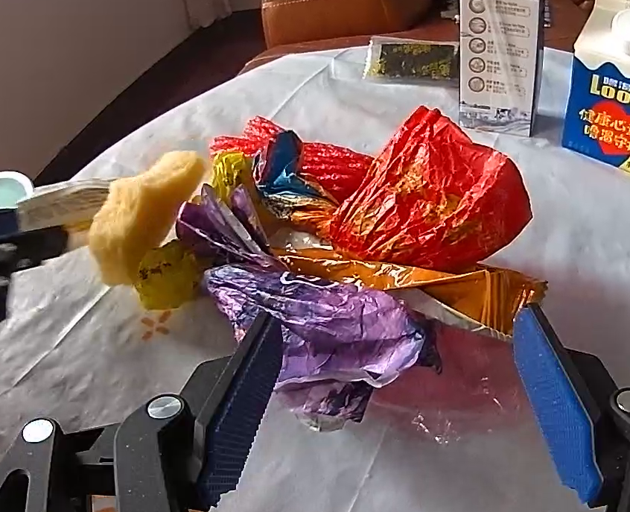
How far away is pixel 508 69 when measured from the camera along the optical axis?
26.2cm

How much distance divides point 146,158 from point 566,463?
12.95 inches

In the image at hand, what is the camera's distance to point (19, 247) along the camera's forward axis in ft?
0.653

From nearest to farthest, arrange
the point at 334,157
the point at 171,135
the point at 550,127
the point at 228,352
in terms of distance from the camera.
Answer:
1. the point at 228,352
2. the point at 334,157
3. the point at 550,127
4. the point at 171,135

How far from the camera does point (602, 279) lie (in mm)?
191

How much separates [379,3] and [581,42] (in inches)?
38.63

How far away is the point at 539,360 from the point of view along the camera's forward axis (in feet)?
0.298

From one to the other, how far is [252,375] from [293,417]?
91 millimetres

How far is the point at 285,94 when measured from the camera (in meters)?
0.364

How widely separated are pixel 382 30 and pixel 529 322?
3.824ft

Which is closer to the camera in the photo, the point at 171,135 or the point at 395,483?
the point at 395,483

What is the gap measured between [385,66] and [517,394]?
0.960ft

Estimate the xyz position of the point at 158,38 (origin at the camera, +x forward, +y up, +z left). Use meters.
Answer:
(2.083, 1.073, 0.843)

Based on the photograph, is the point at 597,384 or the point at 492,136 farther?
the point at 492,136

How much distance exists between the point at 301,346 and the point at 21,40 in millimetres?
1703

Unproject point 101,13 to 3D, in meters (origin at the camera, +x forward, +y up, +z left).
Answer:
(1.638, 0.989, 0.972)

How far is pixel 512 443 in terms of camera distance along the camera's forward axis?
15.0 cm

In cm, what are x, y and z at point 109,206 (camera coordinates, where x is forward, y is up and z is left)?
(21.9, 2.2, 10.7)

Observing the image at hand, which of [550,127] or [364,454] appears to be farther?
[550,127]

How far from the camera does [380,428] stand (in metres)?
0.167

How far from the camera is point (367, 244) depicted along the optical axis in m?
0.171

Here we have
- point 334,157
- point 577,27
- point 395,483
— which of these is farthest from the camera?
point 577,27

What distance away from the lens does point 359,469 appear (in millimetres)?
156
